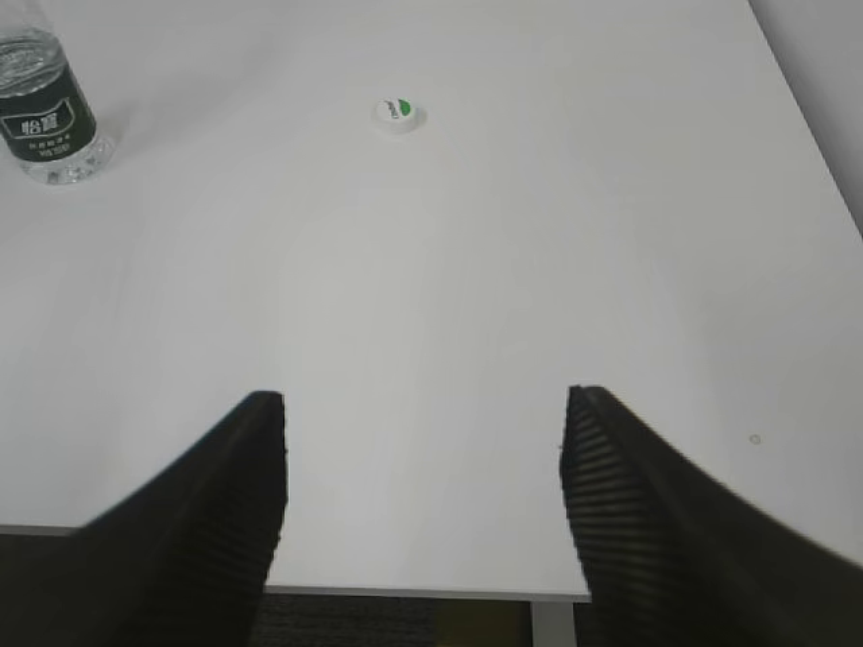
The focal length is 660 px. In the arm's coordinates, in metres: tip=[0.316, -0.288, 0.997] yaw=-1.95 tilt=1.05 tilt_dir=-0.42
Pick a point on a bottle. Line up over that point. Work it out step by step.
Bottle: pixel (49, 131)
Going straight down, the gripper lands at: (383, 645)
Offset right in the picture ≈ -0.215 m
Offset up in the picture ≈ 0.279 m
Picture right, in the arm's axes = (cos(yaw), sin(yaw)) = (cos(-1.95), sin(-1.95)) = (-0.370, -0.929)
Picture up, in the arm's axes = (-sin(yaw), cos(yaw)) = (0.929, -0.370)
Move = offset right · picture right + offset up · picture up = -0.215 · (-0.370, -0.929) + 0.279 · (0.929, -0.370) = (0.339, 0.097) m
Goal = tip + move = (0.316, -0.288) + (0.339, 0.097) = (0.655, -0.191) m
Distance to move = √(0.339² + 0.097²) = 0.353 m
Lined up to begin with (within 0.02 m)? 0.353 ≥ 0.02, so no
